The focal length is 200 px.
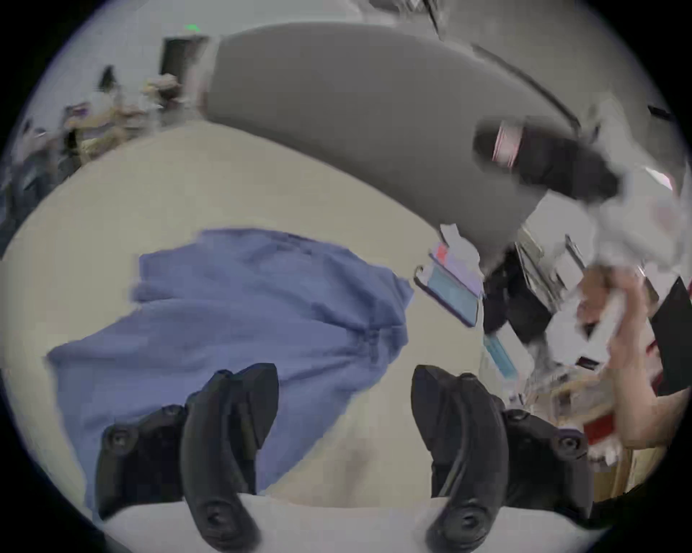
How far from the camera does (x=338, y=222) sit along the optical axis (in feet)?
1.43

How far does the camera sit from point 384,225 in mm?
489

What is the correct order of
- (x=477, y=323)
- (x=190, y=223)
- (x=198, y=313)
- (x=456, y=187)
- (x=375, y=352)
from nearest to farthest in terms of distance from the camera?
(x=198, y=313)
(x=375, y=352)
(x=190, y=223)
(x=477, y=323)
(x=456, y=187)

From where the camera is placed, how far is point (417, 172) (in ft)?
1.63

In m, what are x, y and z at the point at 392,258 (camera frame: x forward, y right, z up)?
(0.414, 0.095, 0.040)

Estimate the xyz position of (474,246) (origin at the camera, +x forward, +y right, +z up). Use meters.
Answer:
(0.528, 0.380, 0.092)

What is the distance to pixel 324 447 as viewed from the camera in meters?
0.17

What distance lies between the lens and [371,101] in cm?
42.5

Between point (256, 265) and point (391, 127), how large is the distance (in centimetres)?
49.7

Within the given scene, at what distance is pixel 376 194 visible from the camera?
0.59 m

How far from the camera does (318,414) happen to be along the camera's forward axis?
0.625 feet

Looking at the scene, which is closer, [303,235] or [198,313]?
[198,313]

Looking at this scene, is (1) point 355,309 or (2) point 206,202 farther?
(2) point 206,202

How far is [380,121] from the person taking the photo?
0.45m

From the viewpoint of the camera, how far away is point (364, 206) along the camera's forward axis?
20.26 inches

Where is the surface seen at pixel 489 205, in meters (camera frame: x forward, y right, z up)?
(0.439, 0.381, 0.193)

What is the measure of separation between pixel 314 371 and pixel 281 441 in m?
0.09

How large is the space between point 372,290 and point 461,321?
22.9 cm

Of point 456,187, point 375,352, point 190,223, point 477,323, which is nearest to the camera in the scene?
point 375,352

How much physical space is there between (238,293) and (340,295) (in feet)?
0.44

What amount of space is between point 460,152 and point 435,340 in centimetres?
45.4

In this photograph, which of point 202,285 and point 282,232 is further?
point 282,232

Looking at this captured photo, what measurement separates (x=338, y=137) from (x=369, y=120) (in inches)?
4.59
